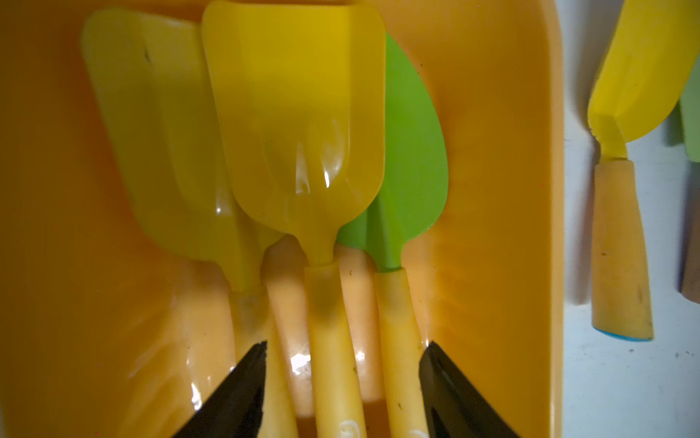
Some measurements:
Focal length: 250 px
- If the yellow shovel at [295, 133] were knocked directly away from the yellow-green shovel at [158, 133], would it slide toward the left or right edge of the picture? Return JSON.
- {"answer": "right"}
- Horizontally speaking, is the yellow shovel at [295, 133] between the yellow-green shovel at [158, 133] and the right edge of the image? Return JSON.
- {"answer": "yes"}
